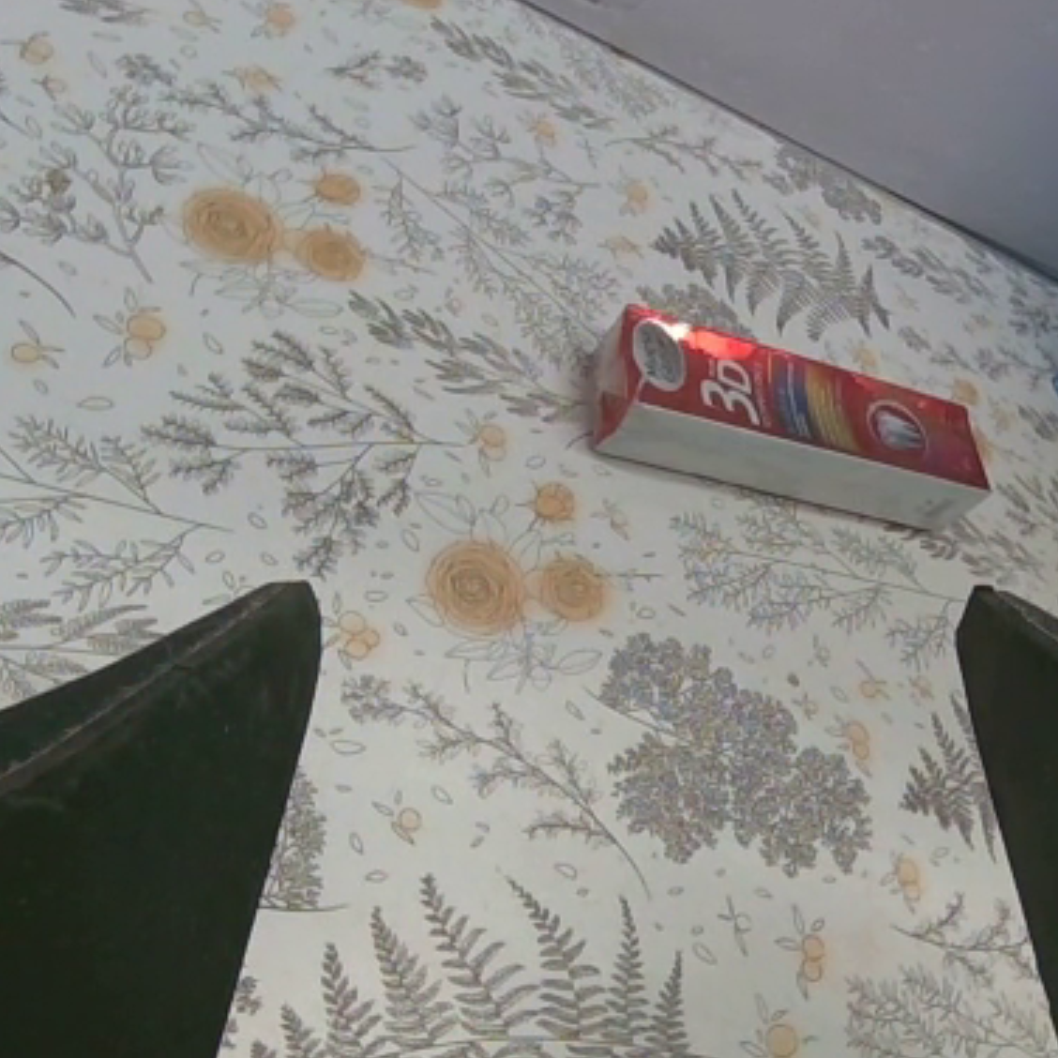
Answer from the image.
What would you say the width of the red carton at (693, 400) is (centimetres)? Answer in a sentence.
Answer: The red carton at (693, 400) is approximately 6.5 cm in width.
